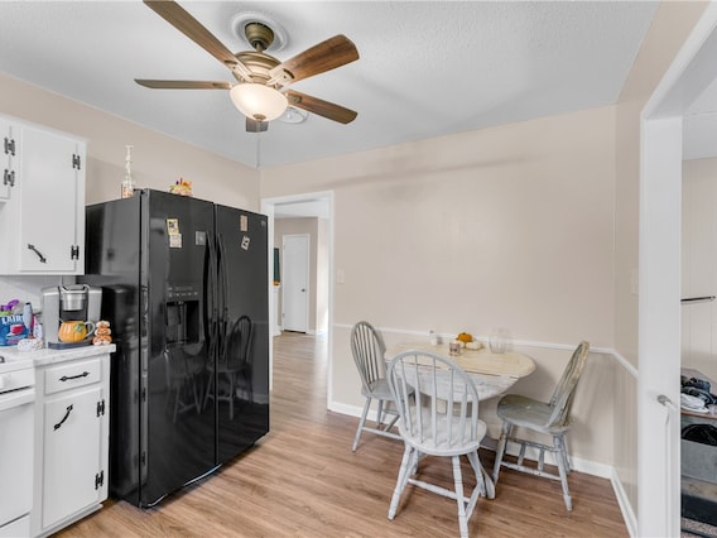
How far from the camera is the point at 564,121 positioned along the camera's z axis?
2442 mm

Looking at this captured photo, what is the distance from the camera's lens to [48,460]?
1.77m

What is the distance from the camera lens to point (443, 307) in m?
2.90

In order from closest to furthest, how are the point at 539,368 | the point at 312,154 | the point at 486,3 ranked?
the point at 486,3 → the point at 539,368 → the point at 312,154

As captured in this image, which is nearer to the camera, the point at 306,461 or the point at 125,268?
the point at 125,268

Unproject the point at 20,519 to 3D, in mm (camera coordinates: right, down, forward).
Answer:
(-1609, 1197, 1640)

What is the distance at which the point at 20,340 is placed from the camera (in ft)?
6.36

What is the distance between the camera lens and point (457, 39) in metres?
1.73

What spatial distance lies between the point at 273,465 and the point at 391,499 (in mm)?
929

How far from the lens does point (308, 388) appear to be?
4058 mm

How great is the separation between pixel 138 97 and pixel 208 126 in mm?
534

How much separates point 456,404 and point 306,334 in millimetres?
4936

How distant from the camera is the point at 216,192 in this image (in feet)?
11.3

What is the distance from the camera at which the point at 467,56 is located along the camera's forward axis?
1.85 meters

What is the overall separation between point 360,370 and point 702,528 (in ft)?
7.09

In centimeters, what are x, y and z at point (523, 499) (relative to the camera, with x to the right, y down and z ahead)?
(102, 142, 205)

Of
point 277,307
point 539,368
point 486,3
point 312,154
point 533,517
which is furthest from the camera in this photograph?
point 277,307

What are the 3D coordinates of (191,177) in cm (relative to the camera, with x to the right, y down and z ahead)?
(-158, -87, 322)

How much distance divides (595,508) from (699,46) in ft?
7.73

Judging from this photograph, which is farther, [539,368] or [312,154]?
[312,154]

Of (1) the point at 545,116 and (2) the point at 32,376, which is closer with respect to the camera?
(2) the point at 32,376

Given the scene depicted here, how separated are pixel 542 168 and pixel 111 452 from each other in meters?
3.48

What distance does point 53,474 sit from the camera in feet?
5.85
